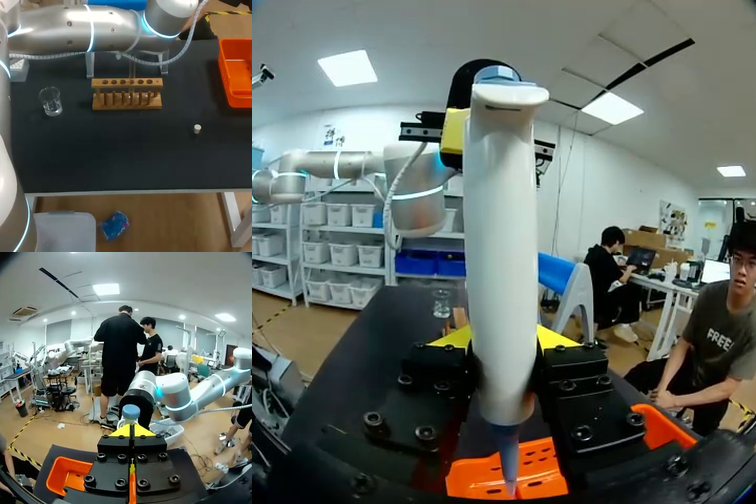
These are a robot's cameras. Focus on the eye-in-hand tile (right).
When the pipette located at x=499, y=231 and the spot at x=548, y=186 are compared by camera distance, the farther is the spot at x=548, y=186.
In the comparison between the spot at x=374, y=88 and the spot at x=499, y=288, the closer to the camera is the spot at x=499, y=288.
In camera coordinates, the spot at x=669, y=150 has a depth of 268cm.
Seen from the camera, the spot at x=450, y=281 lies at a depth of 248cm.
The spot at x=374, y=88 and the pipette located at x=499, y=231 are 297cm apart.
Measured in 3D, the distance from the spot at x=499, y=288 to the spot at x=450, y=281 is 250cm.
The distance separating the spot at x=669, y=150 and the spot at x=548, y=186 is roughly 236cm.
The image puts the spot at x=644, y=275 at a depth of 174cm.
